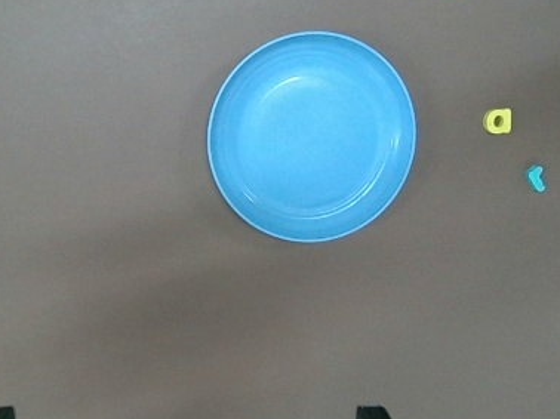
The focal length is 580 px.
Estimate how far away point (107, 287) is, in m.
0.573
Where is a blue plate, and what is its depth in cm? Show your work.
Position in the image: (313, 122)
Opposite edges: (311, 33), (311, 242)
Apparent span = 242 - 33 = 209 px
Actual span ~ 19.6 cm
Depth = focal length * actual span / apparent span = 580 * 19.6 / 209 = 54.4 cm
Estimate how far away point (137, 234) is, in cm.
56.5
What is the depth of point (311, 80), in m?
0.543
